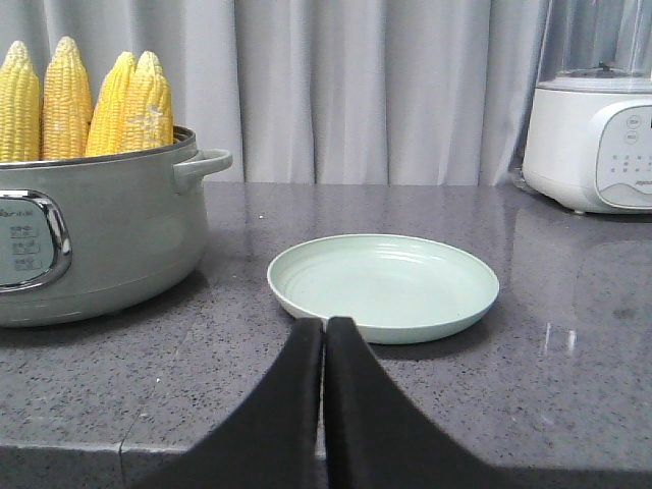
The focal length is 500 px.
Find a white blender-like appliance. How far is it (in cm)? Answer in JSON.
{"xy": [587, 160], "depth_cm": 65.9}
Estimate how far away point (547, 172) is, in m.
0.729
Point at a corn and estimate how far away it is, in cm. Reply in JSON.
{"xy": [66, 91], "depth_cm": 50.3}
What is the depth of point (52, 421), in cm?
30.4
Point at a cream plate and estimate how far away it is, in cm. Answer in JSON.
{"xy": [409, 289], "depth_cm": 45.8}
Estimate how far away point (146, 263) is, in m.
0.404
